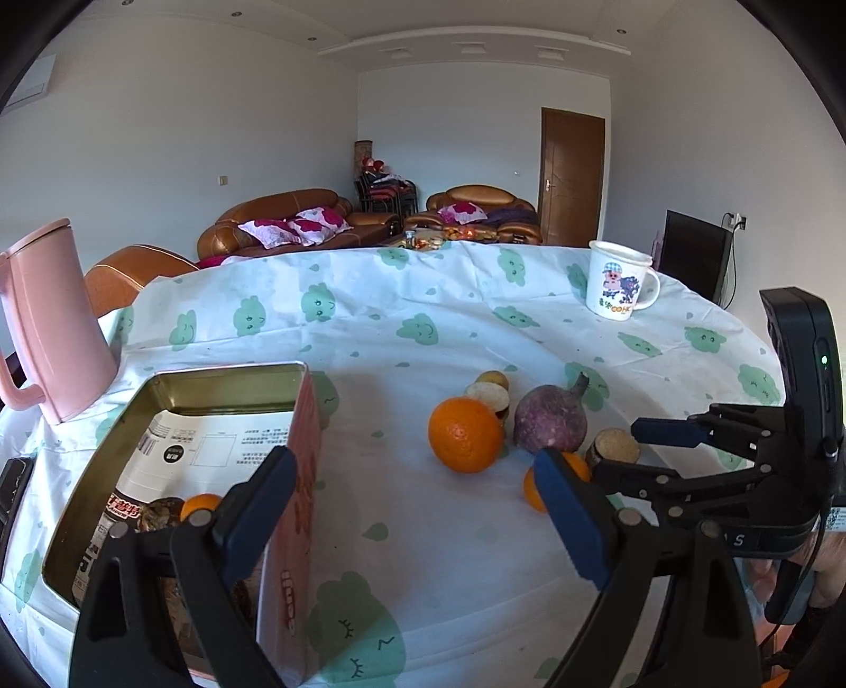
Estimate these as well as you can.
What's the camera's distance to the small orange seen at column 465, row 433?
A: 173mm
B: 88mm
=> A: 173mm
need width of the small orange seen at column 465, row 433
A: 45mm
B: 20mm
C: 98mm
D: 215mm
=> A: 45mm
